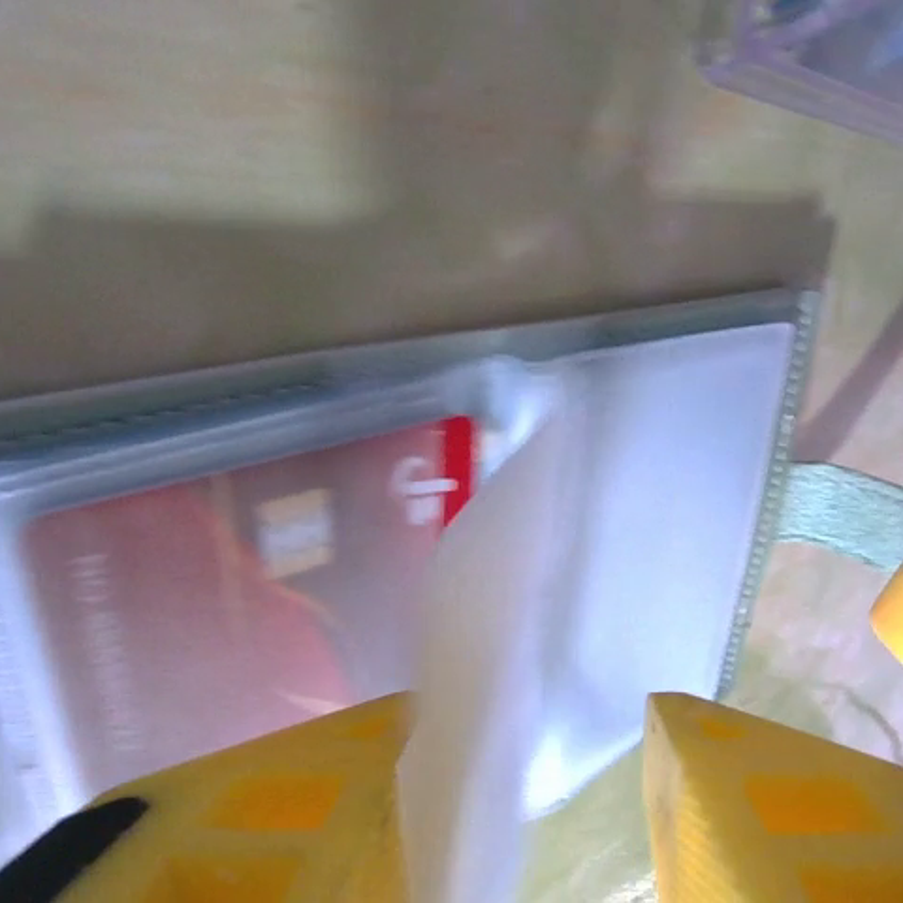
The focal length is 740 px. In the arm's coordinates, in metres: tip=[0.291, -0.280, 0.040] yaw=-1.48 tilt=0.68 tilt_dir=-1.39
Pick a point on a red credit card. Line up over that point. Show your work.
Red credit card: at (211, 584)
Where the gripper would land: (455, 605)
Gap right in the image ≈ -0.032 m
Gap up in the image ≈ 0.019 m
Image right, in the arm's axes = (cos(yaw), sin(yaw)) = (cos(-1.48), sin(-1.48)) = (0.091, -0.996)
Image up, in the arm's axes = (-sin(yaw), cos(yaw)) = (0.996, 0.091)
Move = gap right * image right + gap up * image up = -0.032 * (0.091, -0.996) + 0.019 * (0.996, 0.091) = (0.016, 0.034) m
New position = tip + move = (0.291, -0.280) + (0.016, 0.034) = (0.307, -0.246) m
Distance to move = sqrt(0.016^2 + 0.034^2) = 0.038 m
Lined up before the move (within 0.02 m)? 0.038 >= 0.02, so no
